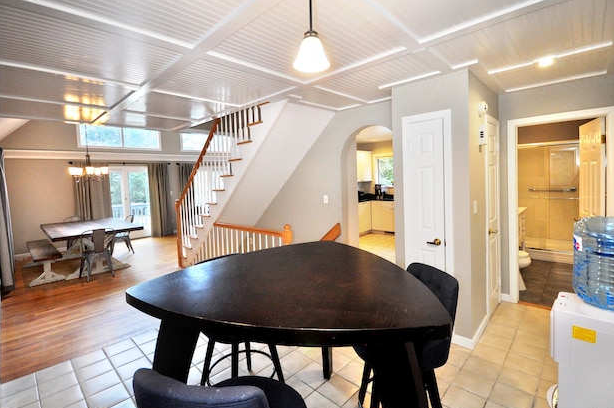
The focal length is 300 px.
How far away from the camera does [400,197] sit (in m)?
2.99

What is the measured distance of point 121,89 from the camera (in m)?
2.88

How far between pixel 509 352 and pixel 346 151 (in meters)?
2.74

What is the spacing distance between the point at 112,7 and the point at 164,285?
1414 millimetres

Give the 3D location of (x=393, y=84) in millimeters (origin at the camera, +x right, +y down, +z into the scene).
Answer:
(809, -1116, 2827)

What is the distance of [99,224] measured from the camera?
5863 mm

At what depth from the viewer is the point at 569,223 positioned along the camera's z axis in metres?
5.35

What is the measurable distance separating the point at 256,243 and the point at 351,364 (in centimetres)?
251

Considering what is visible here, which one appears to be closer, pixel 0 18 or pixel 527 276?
pixel 0 18

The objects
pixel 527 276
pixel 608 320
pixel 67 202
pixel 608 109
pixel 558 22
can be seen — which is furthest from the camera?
pixel 67 202

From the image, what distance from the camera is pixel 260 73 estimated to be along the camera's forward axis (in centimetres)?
252

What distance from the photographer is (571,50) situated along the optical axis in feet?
7.04

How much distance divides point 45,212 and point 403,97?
816 cm

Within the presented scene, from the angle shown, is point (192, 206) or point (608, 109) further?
point (192, 206)

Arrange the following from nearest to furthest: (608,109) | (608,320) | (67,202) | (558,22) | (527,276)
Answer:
(608,320) → (558,22) → (608,109) → (527,276) → (67,202)

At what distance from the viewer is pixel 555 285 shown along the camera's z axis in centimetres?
395

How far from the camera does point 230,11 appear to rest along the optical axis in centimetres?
161

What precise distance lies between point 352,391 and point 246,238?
2.82 metres

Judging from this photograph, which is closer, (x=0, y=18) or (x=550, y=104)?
(x=0, y=18)

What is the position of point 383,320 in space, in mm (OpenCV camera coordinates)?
(246, 373, 973)

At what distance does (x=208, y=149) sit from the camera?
15.3 ft

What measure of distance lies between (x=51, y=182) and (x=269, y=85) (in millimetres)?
7008

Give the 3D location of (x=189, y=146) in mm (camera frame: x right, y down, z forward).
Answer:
(-3549, -1740, 9241)
